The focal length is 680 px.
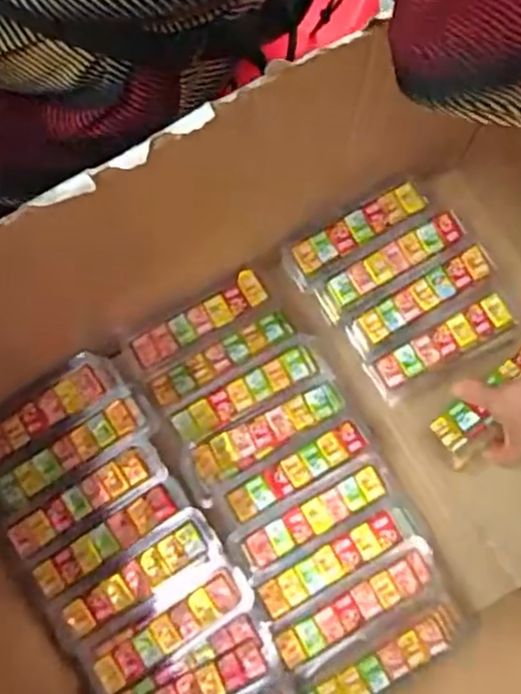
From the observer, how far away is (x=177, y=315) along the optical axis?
573 millimetres

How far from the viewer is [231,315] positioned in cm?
57.5

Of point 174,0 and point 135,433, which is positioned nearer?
point 174,0

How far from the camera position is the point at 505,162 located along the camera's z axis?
57.1cm

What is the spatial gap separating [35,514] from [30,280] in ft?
0.67

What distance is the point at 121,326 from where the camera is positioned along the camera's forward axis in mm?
554

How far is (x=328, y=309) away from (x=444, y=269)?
10.3 cm

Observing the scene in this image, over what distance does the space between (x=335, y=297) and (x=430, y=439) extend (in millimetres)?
150

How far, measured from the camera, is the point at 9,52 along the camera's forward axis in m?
0.35

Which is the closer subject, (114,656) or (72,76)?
(72,76)

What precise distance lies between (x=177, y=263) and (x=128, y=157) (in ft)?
0.63

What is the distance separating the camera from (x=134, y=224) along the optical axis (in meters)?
0.47

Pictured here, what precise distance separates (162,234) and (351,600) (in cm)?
31.5

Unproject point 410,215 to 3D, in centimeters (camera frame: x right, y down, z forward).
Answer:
(12.7, -11.2, 57.9)

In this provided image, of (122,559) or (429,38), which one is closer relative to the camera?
(429,38)

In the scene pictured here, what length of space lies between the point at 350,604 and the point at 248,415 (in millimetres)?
167

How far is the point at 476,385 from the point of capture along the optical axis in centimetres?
52.7

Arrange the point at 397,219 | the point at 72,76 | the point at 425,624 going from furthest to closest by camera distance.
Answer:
the point at 397,219 > the point at 425,624 > the point at 72,76

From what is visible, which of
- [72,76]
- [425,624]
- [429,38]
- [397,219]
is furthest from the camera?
[397,219]

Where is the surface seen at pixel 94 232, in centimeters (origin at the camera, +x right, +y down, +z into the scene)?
(-11.2, -7.7, 45.7)

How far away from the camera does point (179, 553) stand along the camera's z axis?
53.7cm

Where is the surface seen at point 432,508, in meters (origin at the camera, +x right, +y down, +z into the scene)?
(0.149, 0.140, 0.597)

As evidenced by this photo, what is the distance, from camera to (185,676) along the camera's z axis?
0.53 m
